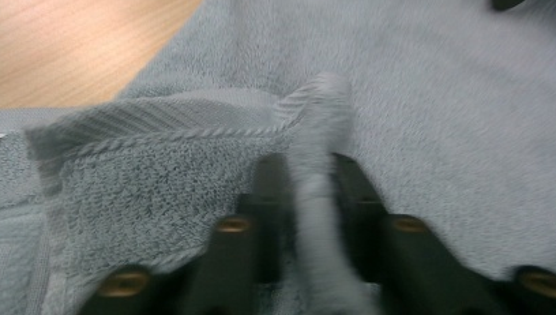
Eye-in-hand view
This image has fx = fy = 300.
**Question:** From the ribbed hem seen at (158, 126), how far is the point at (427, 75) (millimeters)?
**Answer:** approx 156 millimeters

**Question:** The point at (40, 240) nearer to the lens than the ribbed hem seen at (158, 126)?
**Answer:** yes

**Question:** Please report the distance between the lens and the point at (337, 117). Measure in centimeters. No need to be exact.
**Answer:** 14 centimeters or so.

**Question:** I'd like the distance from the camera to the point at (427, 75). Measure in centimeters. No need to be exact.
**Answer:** The point at (427, 75) sits about 18 centimeters away.

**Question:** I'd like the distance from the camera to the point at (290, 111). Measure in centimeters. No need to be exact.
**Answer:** 15 centimeters.

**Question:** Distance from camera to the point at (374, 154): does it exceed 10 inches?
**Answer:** no

